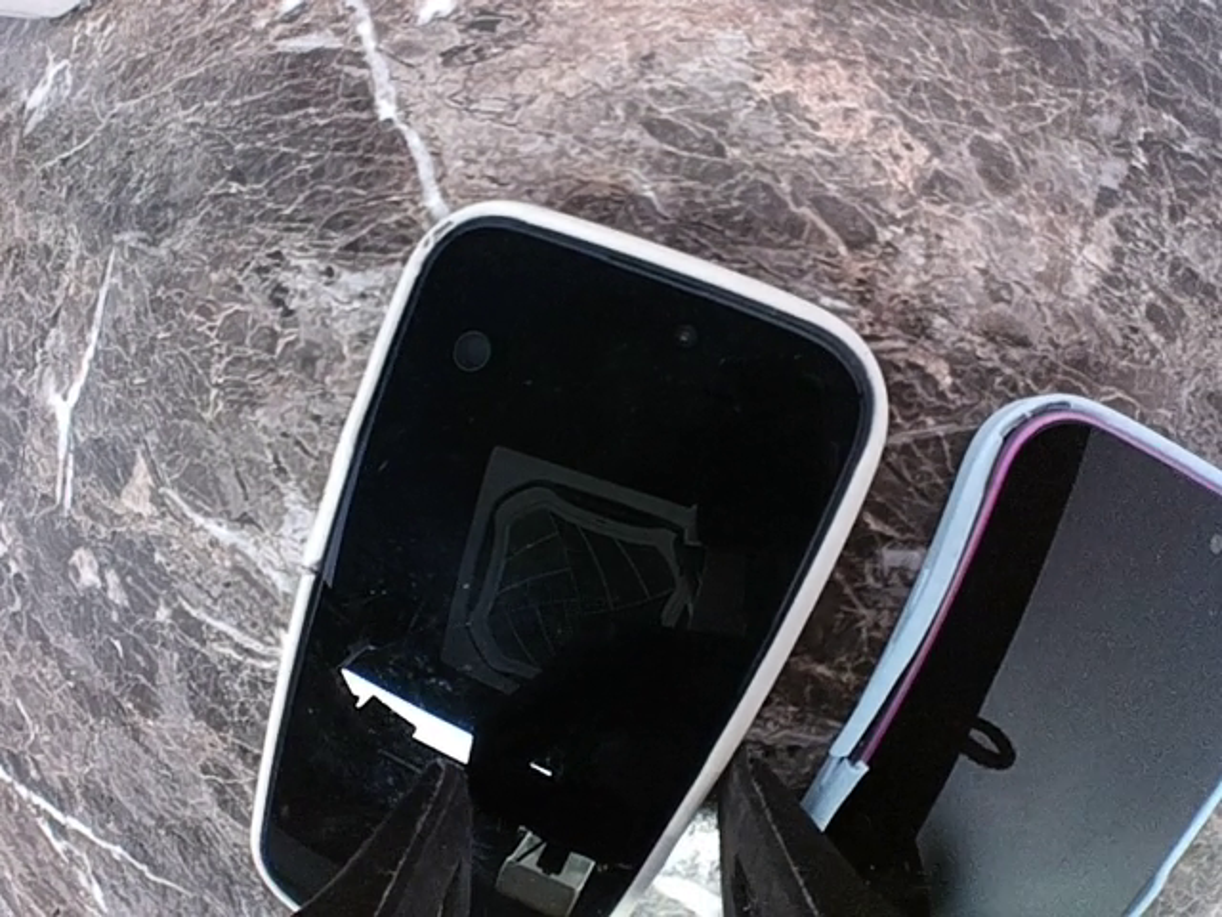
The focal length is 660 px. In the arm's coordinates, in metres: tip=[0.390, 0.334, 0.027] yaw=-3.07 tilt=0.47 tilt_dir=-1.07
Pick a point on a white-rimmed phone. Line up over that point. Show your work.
White-rimmed phone: pixel (575, 553)
Going straight down, the gripper lands at: (597, 788)
Error right in the picture ≈ -0.003 m
Error up in the picture ≈ 0.038 m
Picture right, in the arm's axes = (cos(yaw), sin(yaw)) = (cos(-3.07), sin(-3.07)) = (-0.997, -0.072)
Picture up, in the arm's axes = (-sin(yaw), cos(yaw)) = (0.072, -0.997)
Move = error right * picture right + error up * picture up = -0.003 * (-0.997, -0.072) + 0.038 * (0.072, -0.997) = (0.006, -0.038) m
Goal = tip + move = (0.390, 0.334) + (0.006, -0.038) = (0.396, 0.296) m
Length of the move = sqrt(0.006^2 + (-0.038)^2) = 0.038 m
Lined up to begin with (within 0.02 m)? 0.038 >= 0.02, so no
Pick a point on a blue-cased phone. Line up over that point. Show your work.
Blue-cased phone: pixel (1070, 669)
Going straight down, the gripper lands at: (597, 788)
Error right in the picture ≈ 0.074 m
Error up in the picture ≈ 0.020 m
Picture right, in the arm's axes = (cos(yaw), sin(yaw)) = (cos(-3.07), sin(-3.07)) = (-0.997, -0.072)
Picture up, in the arm's axes = (-sin(yaw), cos(yaw)) = (0.072, -0.997)
Move = error right * picture right + error up * picture up = 0.074 * (-0.997, -0.072) + 0.020 * (0.072, -0.997) = (-0.072, -0.025) m
Goal = tip + move = (0.390, 0.334) + (-0.072, -0.025) = (0.318, 0.309) m
Length of the move = sqrt((-0.072)^2 + (-0.025)^2) = 0.076 m
Lined up to begin with (within 0.02 m)? 0.076 >= 0.02, so no
